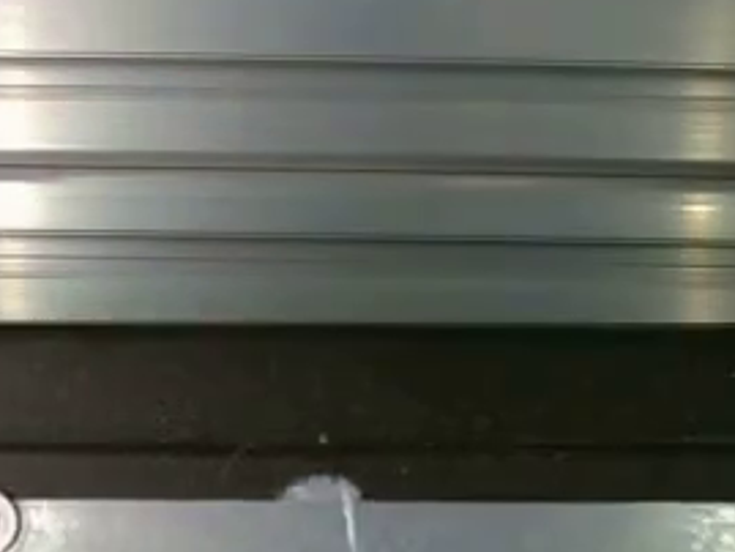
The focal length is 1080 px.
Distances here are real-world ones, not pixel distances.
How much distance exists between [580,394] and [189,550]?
0.094 feet

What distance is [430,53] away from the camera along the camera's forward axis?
9.55 inches

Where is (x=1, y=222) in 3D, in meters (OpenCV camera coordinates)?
(-0.081, -0.012, 0.235)

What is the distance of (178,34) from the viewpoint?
0.780 feet

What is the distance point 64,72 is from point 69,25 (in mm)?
10

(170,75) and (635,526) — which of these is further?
(170,75)

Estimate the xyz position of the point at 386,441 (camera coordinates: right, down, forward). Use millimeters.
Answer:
(1, 11, 73)

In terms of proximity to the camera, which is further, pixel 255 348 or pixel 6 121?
pixel 6 121

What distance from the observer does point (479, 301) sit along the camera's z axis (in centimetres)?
24.6

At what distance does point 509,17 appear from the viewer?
24.4cm

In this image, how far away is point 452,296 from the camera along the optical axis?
0.245m

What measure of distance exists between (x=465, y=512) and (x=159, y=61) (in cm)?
18.4

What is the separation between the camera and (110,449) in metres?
0.071

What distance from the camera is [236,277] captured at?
9.50 inches

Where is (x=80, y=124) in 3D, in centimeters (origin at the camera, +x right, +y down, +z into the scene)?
(-6.4, -3.3, 23.7)

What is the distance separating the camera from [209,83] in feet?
0.784

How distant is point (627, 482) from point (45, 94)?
0.192 m

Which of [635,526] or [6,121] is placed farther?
[6,121]

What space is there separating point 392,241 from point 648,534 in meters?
0.172

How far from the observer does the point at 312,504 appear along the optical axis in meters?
0.073
